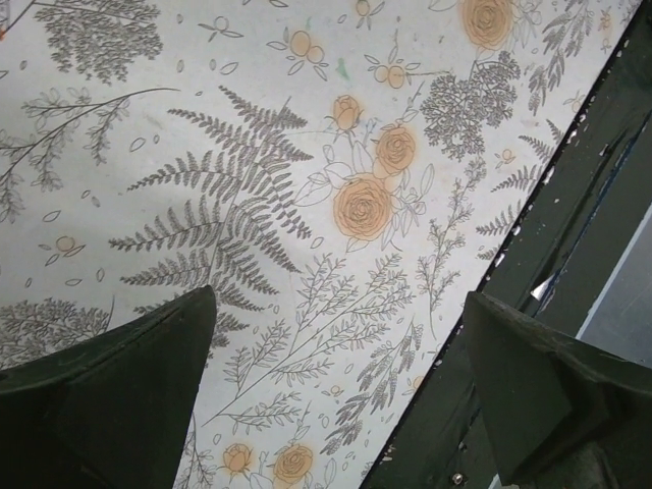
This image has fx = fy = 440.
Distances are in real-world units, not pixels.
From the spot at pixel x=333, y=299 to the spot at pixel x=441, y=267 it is 0.082 m.
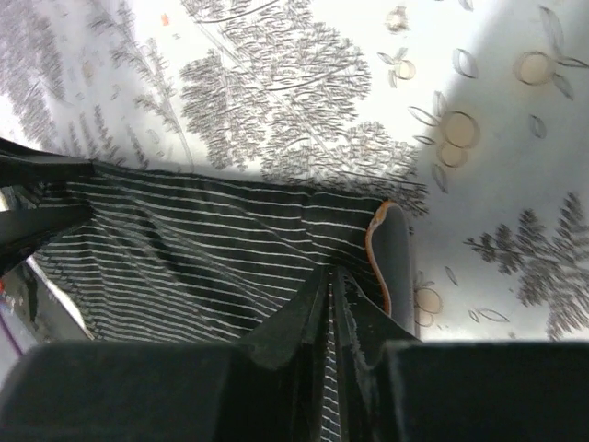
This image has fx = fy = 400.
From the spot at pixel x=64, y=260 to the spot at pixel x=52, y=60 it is 0.136 m.
